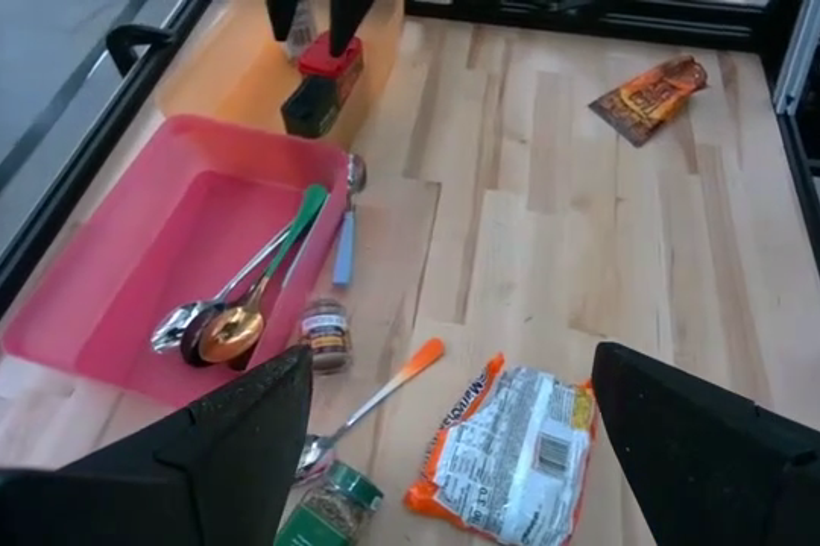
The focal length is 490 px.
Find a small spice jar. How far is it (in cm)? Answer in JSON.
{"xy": [325, 334], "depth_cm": 38.1}
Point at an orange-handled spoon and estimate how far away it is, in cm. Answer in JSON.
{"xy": [375, 398], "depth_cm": 39.5}
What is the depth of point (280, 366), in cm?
9.2
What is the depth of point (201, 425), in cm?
6.8
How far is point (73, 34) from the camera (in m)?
2.08
